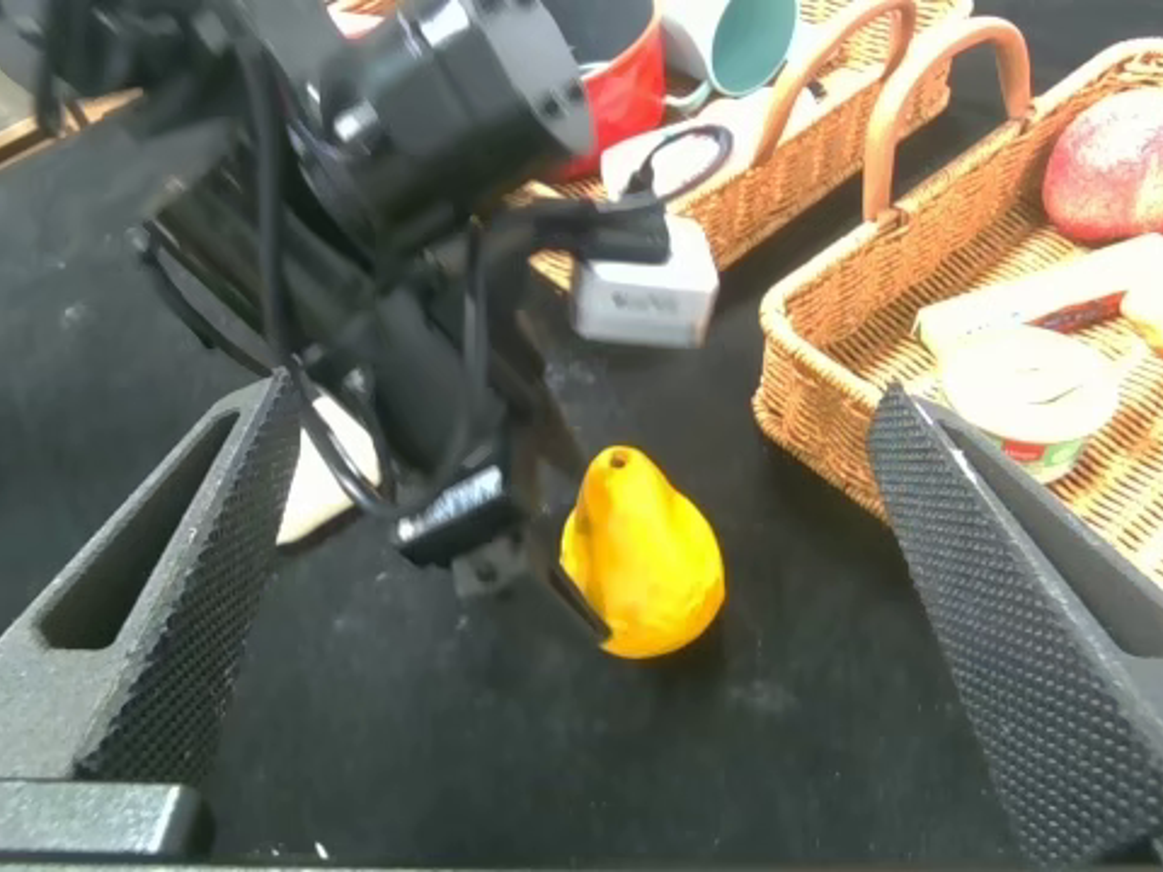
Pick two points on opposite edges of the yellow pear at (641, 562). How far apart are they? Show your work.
True span ≈ 7.8 cm
Endpoints: (584, 472), (692, 642)
Span in pixels = √((692 − 584)² + (642 − 472)²) = 201 px
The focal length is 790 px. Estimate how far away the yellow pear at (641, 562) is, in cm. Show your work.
Depth = focal length × true span ÷ span in pixels = 790 × 7.8 ÷ 201 = 30.7 cm
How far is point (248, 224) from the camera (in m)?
0.231
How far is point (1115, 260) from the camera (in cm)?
38.6
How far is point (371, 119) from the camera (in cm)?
19.5
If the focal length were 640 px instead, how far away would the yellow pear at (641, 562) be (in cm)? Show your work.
Depth = focal length × true span ÷ span in pixels = 640 × 7.8 ÷ 201 = 24.8 cm
